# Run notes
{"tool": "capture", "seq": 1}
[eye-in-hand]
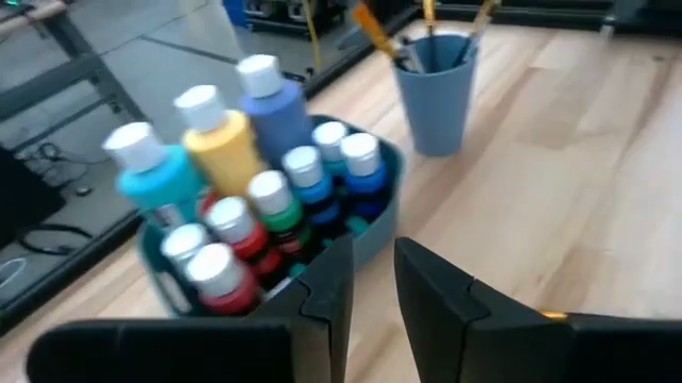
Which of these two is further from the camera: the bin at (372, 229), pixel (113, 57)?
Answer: pixel (113, 57)
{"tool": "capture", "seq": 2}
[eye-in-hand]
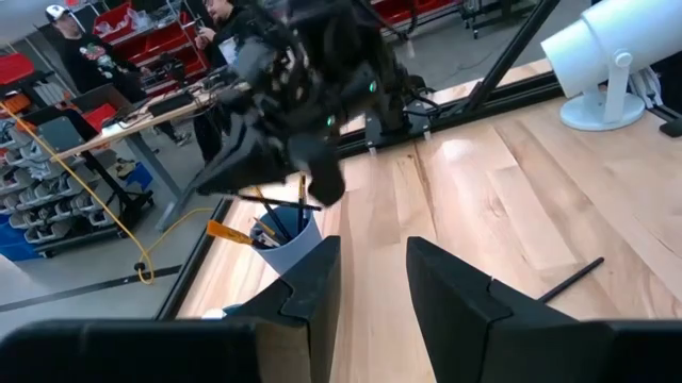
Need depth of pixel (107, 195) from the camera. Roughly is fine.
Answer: approximately 2767 millimetres
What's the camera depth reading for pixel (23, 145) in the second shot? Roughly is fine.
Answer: approximately 2282 millimetres
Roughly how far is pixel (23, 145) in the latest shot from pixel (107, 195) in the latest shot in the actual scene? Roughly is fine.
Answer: approximately 636 millimetres
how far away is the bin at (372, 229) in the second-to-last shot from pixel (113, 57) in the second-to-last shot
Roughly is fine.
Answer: approximately 4555 millimetres
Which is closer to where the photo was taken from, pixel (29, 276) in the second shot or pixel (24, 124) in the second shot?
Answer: pixel (24, 124) in the second shot
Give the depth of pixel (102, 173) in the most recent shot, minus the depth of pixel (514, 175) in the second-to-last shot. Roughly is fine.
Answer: 2372 millimetres
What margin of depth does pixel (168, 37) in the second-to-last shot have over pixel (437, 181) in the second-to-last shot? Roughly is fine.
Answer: approximately 3498 millimetres
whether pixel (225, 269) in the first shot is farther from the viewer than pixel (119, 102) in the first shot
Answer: no
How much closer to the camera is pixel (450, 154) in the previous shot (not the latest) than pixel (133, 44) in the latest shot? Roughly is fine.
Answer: 3750 millimetres
